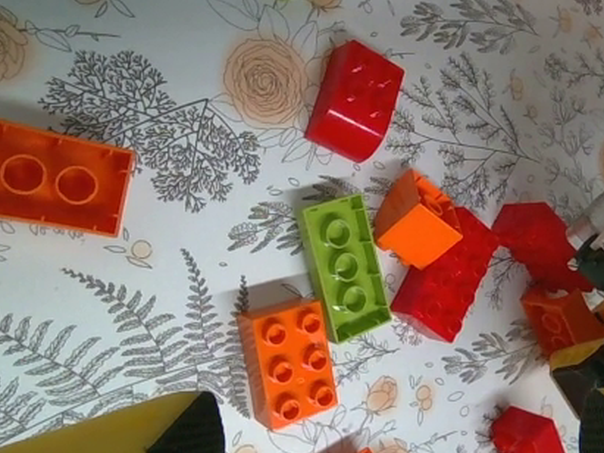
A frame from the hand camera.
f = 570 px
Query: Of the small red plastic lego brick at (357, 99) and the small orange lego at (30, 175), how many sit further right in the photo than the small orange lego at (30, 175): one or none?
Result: one
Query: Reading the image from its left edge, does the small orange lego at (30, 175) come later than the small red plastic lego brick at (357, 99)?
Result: no
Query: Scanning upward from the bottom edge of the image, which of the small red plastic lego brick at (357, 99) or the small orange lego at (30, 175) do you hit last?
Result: the small red plastic lego brick
